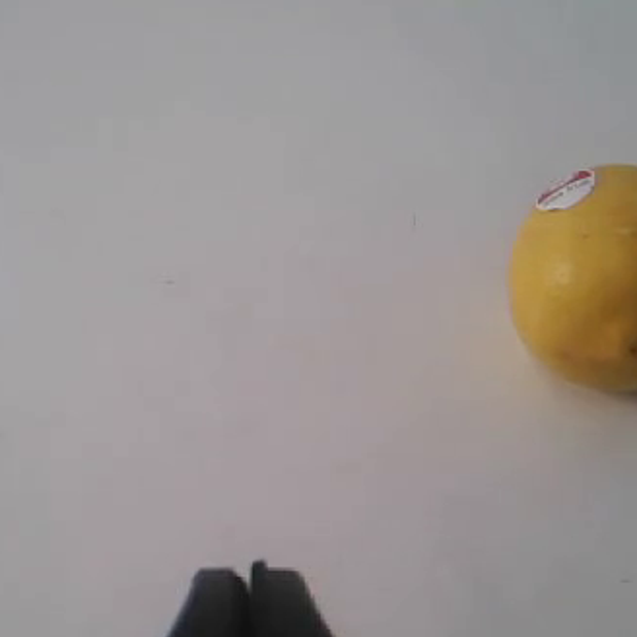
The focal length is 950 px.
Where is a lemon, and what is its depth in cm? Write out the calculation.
Pixel: (620, 278)
Endpoints: (620, 166), (620, 393)
Apparent size = 393 − 166 = 227 px
Physical size ≈ 5.9 cm
Distance = focal length × physical size / apparent size = 950 × 5.9 / 227 = 24.7 cm
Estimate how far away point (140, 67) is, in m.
0.412
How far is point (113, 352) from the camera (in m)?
0.300
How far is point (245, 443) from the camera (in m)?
0.271
